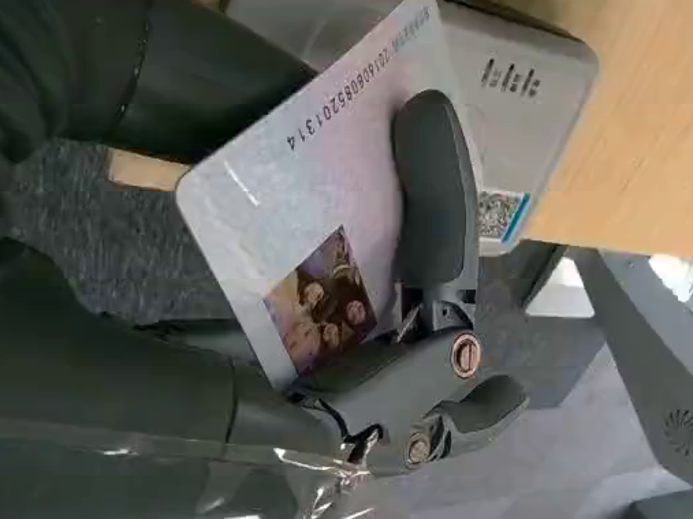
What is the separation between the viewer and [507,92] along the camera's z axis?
0.623 ft

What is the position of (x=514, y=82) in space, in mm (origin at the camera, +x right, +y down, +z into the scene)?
(56, -59, 189)

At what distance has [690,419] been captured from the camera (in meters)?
1.098

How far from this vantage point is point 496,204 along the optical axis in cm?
21.3

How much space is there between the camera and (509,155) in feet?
0.666

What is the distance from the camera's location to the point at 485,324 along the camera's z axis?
151.9 cm

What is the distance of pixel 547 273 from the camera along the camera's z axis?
1.425 metres

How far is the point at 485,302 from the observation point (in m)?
1.467

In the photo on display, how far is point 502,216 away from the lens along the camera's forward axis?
0.711 feet

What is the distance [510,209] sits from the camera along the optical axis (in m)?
0.216
